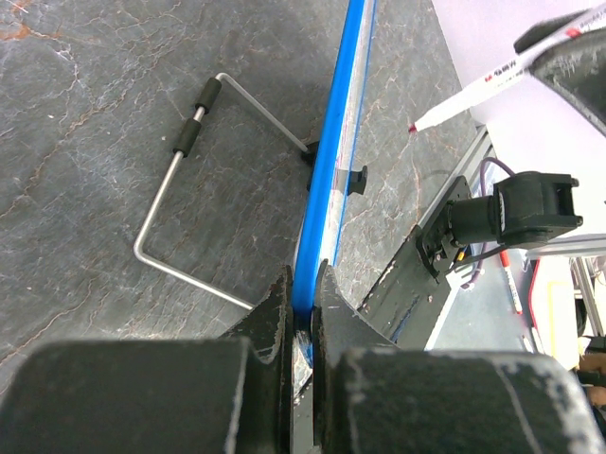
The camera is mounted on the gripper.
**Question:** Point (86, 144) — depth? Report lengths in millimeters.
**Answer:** Depth: 211 mm.

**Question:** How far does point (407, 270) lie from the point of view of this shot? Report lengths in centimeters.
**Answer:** 44.0 cm.

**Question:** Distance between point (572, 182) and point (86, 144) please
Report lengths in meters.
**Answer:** They're about 0.480 m apart.

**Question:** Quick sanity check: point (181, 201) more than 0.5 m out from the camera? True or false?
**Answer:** false

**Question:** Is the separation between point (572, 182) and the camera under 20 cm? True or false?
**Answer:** false

